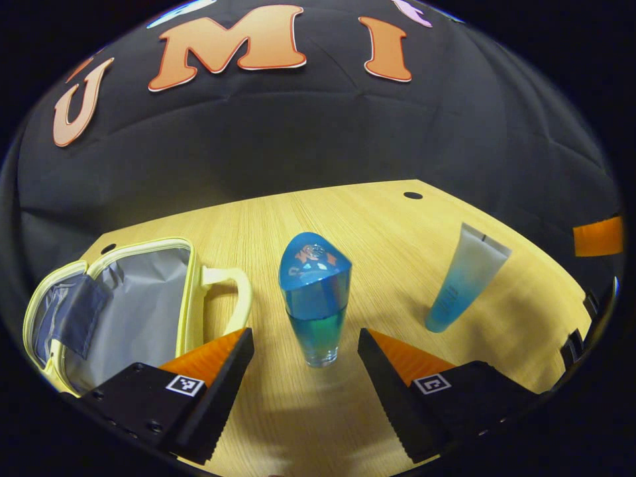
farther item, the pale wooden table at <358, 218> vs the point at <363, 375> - The pale wooden table at <358, 218>
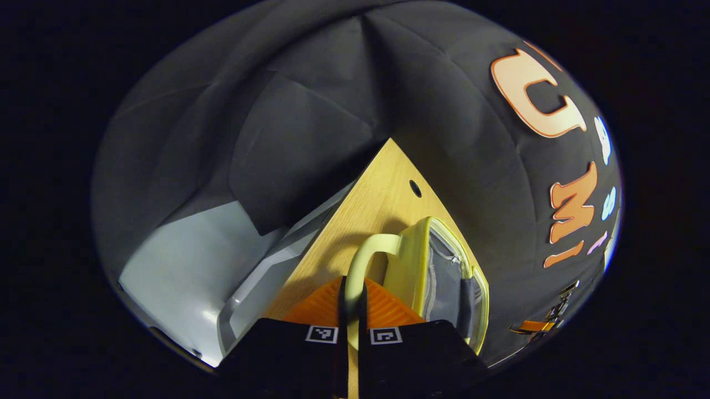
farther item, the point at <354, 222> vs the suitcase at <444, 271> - The suitcase at <444, 271>
